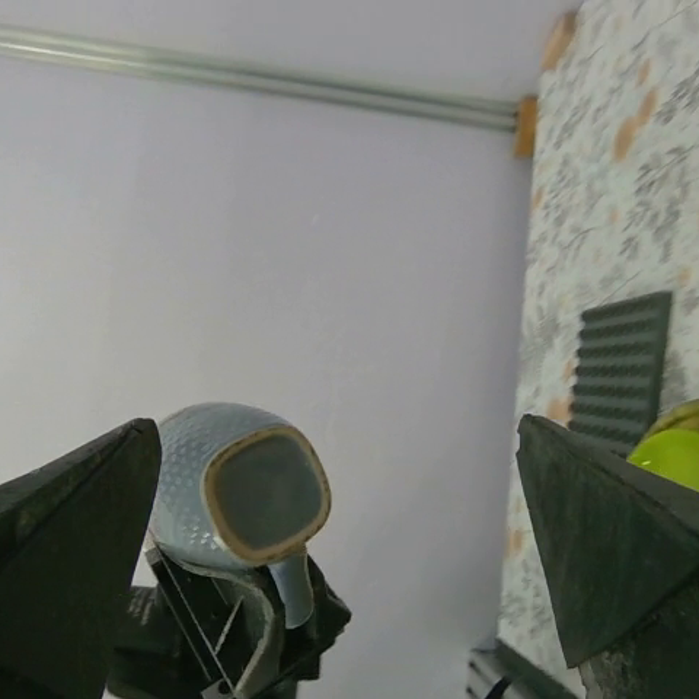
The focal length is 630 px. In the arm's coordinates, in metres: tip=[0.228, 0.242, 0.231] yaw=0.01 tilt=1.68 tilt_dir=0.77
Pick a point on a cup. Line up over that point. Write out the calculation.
Cup: pixel (235, 488)
Spot straight below the gripper: right of the picture
Gap right in the picture ≈ -0.031 m
Gap up in the picture ≈ 0.050 m
Picture right, in the arm's axes = (cos(yaw), sin(yaw)) = (cos(0.01), sin(0.01)) = (1.000, 0.010)
Picture up, in the arm's axes = (-sin(yaw), cos(yaw)) = (-0.010, 1.000)
Move = gap right · picture right + gap up · picture up = -0.031 · (1.000, 0.010) + 0.050 · (-0.010, 1.000) = (-0.032, 0.050) m
Goal = tip + move = (0.228, 0.242) + (-0.032, 0.050) = (0.196, 0.292) m
Length of the move = √((-0.032)² + 0.050²) = 0.059 m
Lined up already (within 0.02 m)? 0.059 ≥ 0.02, so no
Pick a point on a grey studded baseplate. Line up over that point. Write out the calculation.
Grey studded baseplate: pixel (621, 366)
Spot straight below the gripper: right of the picture
Gap right in the picture ≈ 0.021 m, after correcting for the viewing angle (in raw pixels, the point is left of the landing spot)
Gap up in the picture ≈ 0.320 m
Picture right, in the arm's axes = (cos(yaw), sin(yaw)) = (cos(0.01), sin(0.01)) = (1.000, 0.010)
Picture up, in the arm's axes = (-sin(yaw), cos(yaw)) = (-0.010, 1.000)
Move = gap right · picture right + gap up · picture up = 0.021 · (1.000, 0.010) + 0.320 · (-0.010, 1.000) = (0.018, 0.320) m
Goal = tip + move = (0.228, 0.242) + (0.018, 0.320) = (0.246, 0.562) m
Length of the move = √(0.018² + 0.320²) = 0.321 m
Lined up already (within 0.02 m)? 0.321 ≥ 0.02, so no
